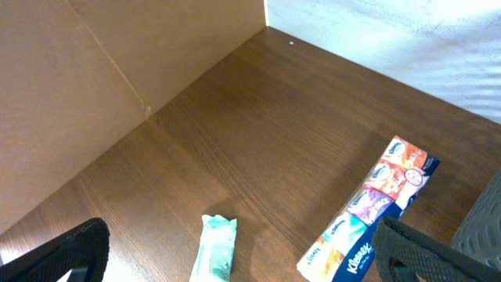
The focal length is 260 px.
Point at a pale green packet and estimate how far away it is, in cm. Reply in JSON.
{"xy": [211, 270], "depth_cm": 36.6}
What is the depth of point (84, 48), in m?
0.434
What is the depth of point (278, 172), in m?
0.483
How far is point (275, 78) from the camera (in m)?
0.620
